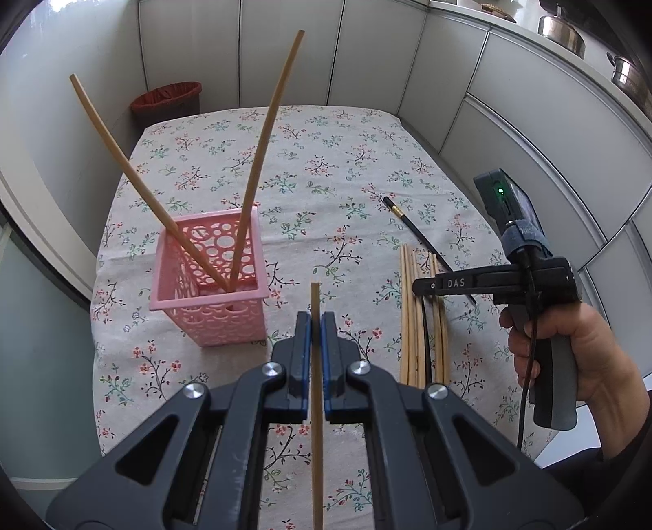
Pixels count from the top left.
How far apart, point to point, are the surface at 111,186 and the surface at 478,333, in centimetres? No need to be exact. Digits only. 87
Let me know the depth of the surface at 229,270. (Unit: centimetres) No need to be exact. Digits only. 23
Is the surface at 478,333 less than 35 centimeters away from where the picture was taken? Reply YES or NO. YES.
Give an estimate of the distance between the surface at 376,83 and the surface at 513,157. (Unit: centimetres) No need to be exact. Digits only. 72
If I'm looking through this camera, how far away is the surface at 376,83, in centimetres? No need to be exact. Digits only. 96
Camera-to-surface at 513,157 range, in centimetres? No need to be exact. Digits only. 59
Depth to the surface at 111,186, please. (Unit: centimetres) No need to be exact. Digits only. 51
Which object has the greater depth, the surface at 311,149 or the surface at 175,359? surface at 311,149
